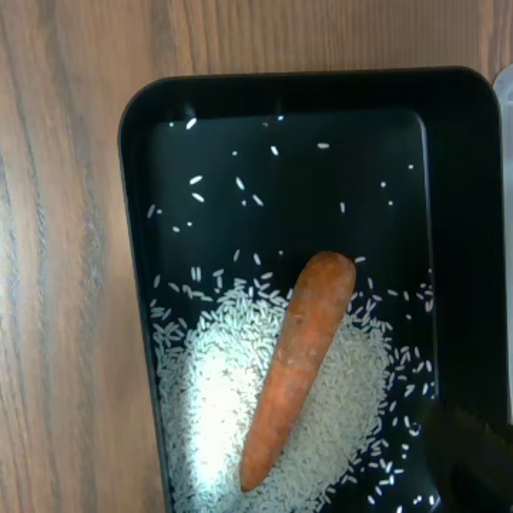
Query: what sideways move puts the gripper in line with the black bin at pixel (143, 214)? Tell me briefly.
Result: About 2.6 centimetres left.
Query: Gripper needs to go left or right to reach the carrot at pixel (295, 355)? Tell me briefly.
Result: Right, I think.
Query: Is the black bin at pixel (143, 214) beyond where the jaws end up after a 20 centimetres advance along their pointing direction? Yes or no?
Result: no
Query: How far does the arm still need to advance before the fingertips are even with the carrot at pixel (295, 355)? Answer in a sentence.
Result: I'd say 11.2 centimetres.
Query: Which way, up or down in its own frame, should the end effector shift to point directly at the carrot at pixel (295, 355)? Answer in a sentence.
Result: It's down in the gripper's frame.
